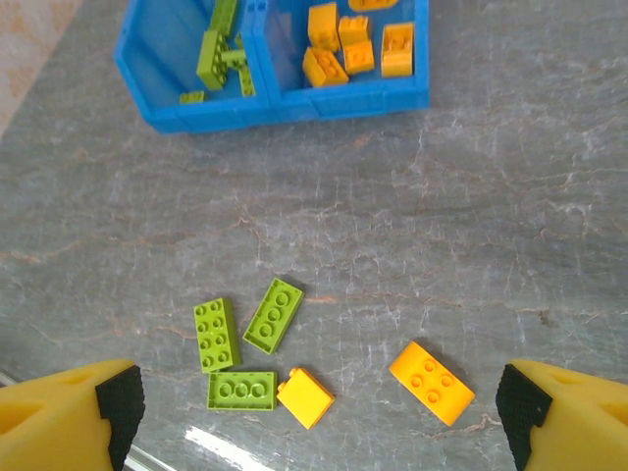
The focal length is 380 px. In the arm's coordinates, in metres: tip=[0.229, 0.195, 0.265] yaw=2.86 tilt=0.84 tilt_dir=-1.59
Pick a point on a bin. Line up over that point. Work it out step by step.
Bin: at (285, 103)
Going straight down, the gripper lands at: (401, 373)
Offset right in the picture ≈ -0.091 m
Offset up in the picture ≈ 0.250 m
Picture right, in the arm's axes = (cos(yaw), sin(yaw)) = (cos(2.86), sin(2.86)) = (-0.961, 0.278)
Picture up, in the arm's axes = (-sin(yaw), cos(yaw)) = (-0.278, -0.961)
Move = offset right · picture right + offset up · picture up = -0.091 · (-0.961, 0.278) + 0.250 · (-0.278, -0.961) = (0.018, -0.266) m
Target = tip + move = (0.229, 0.195) + (0.018, -0.266) = (0.247, -0.071) m
Distance to move = √(0.018² + (-0.266)²) = 0.267 m
Lined up before moving (within 0.02 m)? 0.267 ≥ 0.02, so no
